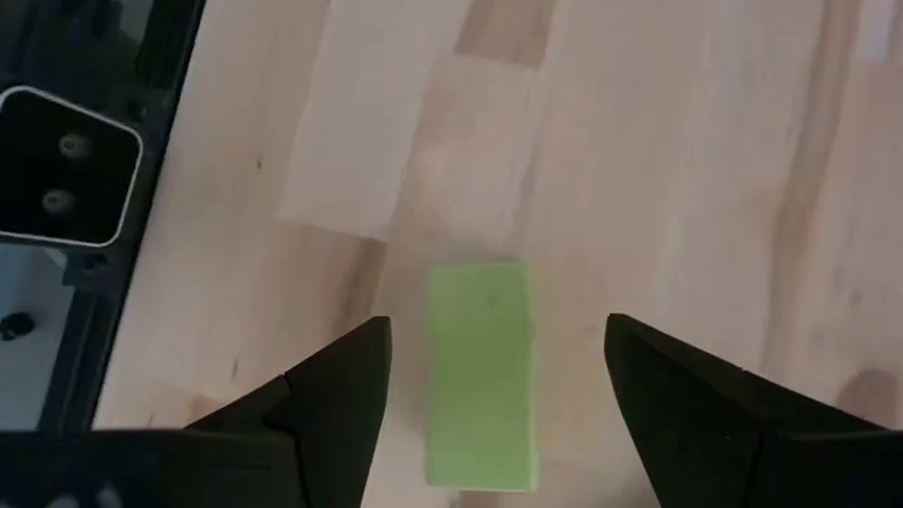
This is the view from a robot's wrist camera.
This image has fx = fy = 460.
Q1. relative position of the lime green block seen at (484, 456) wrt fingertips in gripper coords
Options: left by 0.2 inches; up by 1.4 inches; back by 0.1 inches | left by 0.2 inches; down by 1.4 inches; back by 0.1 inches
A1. left by 0.2 inches; down by 1.4 inches; back by 0.1 inches

